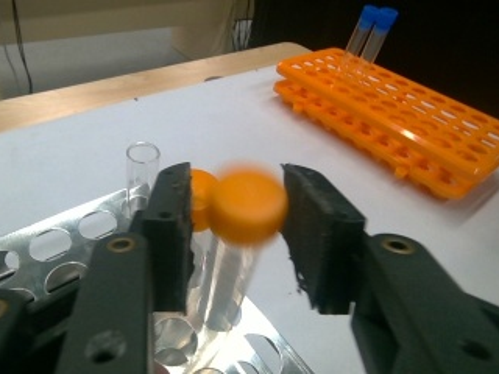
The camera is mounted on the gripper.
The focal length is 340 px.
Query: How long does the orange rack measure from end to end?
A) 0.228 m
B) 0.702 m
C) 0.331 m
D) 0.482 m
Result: A
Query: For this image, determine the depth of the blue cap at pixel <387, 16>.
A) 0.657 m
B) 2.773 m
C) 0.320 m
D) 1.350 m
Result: C
